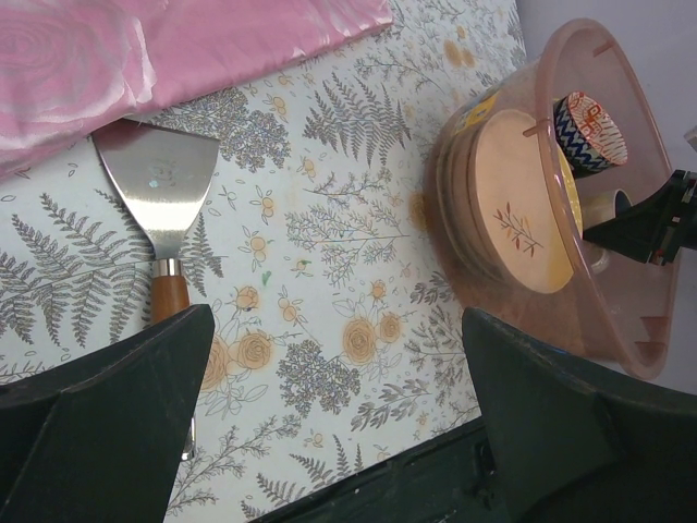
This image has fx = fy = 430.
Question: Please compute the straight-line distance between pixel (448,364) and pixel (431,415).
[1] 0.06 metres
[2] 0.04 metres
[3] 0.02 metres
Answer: [1]

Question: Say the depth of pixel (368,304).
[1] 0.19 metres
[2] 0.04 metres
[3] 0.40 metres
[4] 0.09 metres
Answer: [3]

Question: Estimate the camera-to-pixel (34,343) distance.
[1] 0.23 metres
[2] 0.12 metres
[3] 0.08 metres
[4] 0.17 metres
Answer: [1]

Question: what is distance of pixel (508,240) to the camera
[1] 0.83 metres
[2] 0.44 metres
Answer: [2]

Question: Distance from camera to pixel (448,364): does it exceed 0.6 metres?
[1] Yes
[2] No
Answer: [2]

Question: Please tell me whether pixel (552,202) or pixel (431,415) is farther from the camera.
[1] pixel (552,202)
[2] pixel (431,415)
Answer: [2]

